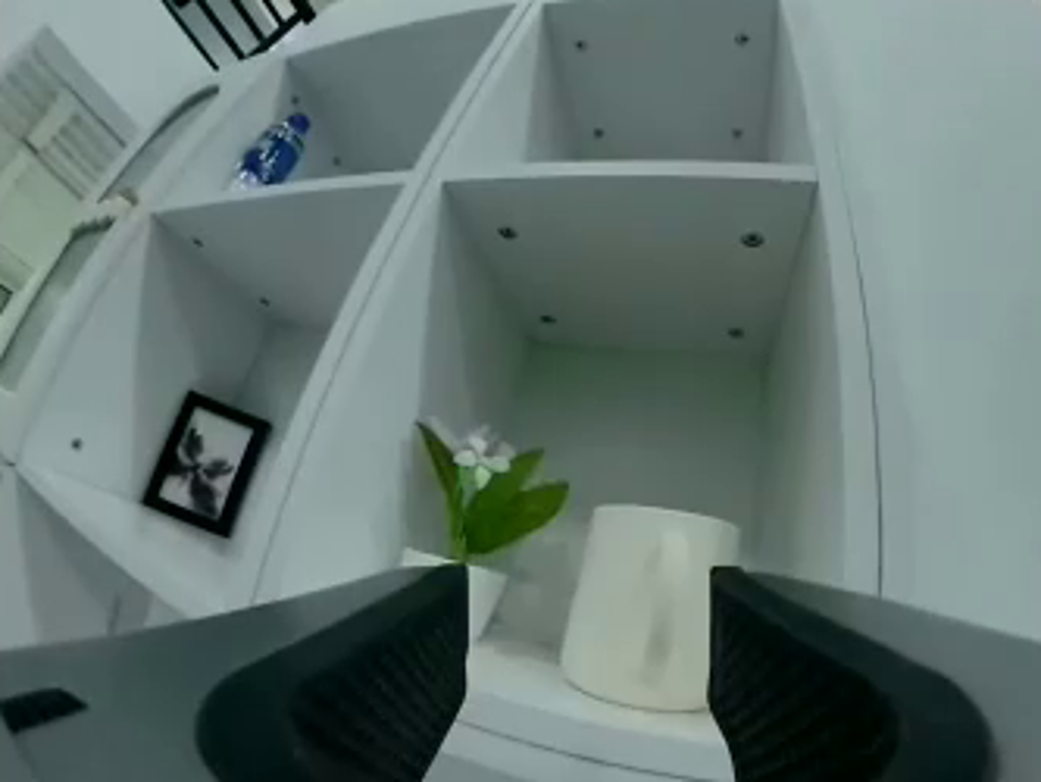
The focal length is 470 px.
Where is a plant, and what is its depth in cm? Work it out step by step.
Pixel: (476, 511)
Edges: (486, 433), (514, 545)
Apparent size = √((514 − 486)² + (545 − 433)²) = 115 px
True size ≈ 7.0 cm
Distance from the camera = focal length × true size / apparent size = 470 × 7.0 / 115 = 28.6 cm
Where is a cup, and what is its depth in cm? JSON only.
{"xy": [651, 605], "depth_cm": 18.4}
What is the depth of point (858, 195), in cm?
25.2
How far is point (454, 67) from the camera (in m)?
0.558
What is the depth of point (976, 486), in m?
0.332
